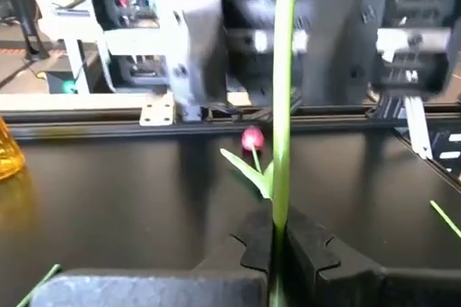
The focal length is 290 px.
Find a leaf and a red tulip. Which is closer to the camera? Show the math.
Leaf: at (249, 172), depth ≈ 38.5 cm
Red tulip: at (253, 139), depth ≈ 44.9 cm
Compare the depths: 38.5 < 44.9
Answer: leaf
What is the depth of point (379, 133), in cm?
53.3
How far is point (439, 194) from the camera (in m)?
0.395
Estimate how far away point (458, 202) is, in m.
0.383
